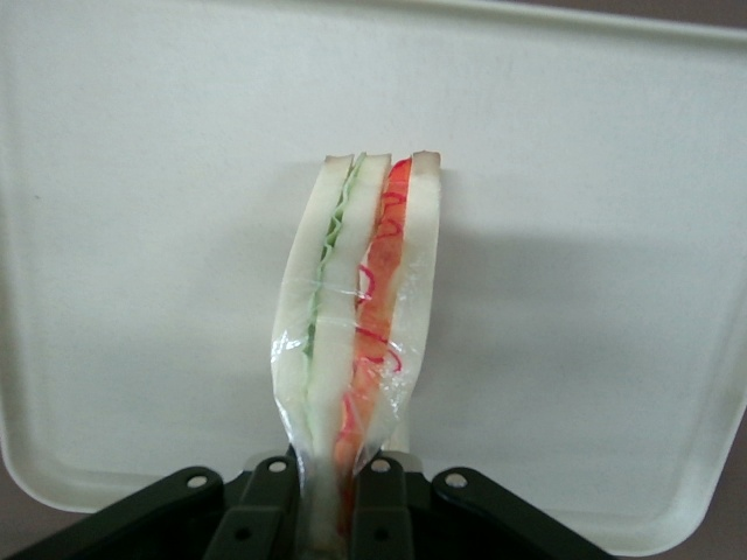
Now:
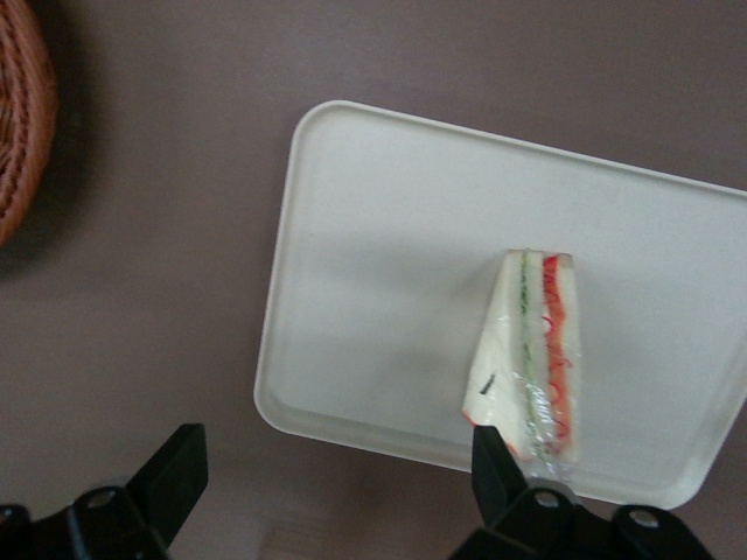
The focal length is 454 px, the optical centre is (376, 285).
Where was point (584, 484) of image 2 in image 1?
hidden
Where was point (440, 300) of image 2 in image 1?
[264, 278]
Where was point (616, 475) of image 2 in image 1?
[582, 509]
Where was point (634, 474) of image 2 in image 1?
[607, 504]
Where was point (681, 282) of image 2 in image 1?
[636, 203]
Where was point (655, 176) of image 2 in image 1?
[570, 26]
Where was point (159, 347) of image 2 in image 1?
out of view
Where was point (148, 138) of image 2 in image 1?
out of view
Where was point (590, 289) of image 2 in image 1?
[495, 232]
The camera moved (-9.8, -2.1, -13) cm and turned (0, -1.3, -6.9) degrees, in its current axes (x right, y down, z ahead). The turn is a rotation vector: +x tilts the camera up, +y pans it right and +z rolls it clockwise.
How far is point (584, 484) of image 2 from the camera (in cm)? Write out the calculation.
In image 1: hidden, so can't triangulate
Depth: about 38.8 cm
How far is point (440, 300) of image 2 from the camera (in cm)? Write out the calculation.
In image 1: (264, 278)
Lens distortion: small
Without the rotation = (264, 278) rotated by (0, 1.3, 6.9) degrees = (276, 265)
Shift in x = 276 - 440 = -164 px
Pixels from centre = 276 - 376 = -100 px
Depth = (focal length * move right - pixels from centre * move ahead) / shift = (454 * (-9.8) - (-100) * (-13)) / (-164) = (-4449.2 - 1300) / (-164) = -5749.2 / (-164) = 35.1 cm
